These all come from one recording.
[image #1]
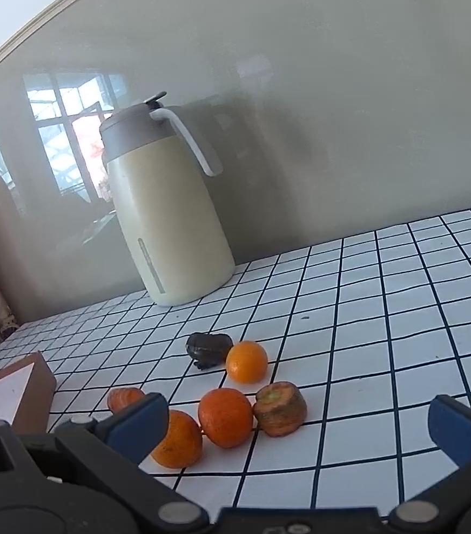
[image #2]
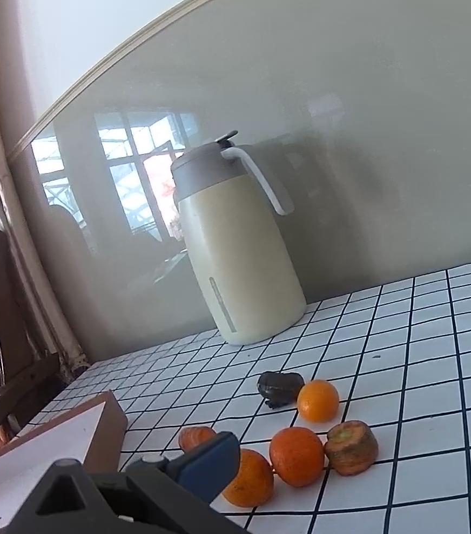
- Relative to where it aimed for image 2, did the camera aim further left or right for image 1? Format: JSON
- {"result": "right"}
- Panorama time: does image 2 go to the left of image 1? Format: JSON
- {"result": "yes"}
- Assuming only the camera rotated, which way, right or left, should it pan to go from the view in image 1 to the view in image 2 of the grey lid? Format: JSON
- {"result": "left"}
